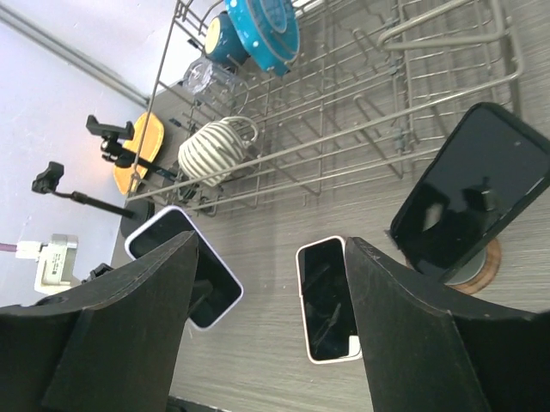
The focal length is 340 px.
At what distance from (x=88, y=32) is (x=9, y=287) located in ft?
1.96

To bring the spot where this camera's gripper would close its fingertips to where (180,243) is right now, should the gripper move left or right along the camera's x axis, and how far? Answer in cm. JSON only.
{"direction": "left", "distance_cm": 3.5}

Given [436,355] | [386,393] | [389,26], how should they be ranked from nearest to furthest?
[436,355] < [386,393] < [389,26]

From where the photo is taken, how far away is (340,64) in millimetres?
544

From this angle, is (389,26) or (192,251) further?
(389,26)

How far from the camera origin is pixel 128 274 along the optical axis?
96 millimetres

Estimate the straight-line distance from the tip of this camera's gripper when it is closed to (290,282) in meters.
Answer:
0.34

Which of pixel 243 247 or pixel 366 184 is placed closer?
pixel 366 184

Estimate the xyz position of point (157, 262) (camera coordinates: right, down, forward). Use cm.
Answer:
(-3.8, 1.8, 10.7)

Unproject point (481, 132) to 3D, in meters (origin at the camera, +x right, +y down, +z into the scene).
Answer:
(0.148, -0.053, 0.240)

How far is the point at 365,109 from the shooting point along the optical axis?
0.49 metres

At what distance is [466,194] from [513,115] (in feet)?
0.21

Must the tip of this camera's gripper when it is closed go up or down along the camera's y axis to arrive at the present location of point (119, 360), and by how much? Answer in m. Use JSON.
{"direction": "down", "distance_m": 0.019}

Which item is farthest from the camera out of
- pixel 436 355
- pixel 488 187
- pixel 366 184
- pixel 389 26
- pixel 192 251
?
pixel 389 26

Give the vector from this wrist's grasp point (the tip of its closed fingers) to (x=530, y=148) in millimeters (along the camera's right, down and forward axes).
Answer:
(166, -55, 64)

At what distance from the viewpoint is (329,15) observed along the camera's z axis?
59.8 cm

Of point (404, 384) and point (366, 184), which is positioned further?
point (366, 184)

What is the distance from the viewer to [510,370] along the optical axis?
50 millimetres

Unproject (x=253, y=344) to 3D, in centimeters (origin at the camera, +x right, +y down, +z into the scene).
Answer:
(-3.2, 19.8, 47.6)

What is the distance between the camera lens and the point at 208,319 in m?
0.44

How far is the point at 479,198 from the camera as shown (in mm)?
247

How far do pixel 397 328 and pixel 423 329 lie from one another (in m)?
0.02

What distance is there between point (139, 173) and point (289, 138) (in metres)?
0.41

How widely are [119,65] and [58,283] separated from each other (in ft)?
2.51

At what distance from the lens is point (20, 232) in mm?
713

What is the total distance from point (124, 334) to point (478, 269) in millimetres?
350

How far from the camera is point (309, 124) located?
53.6 cm
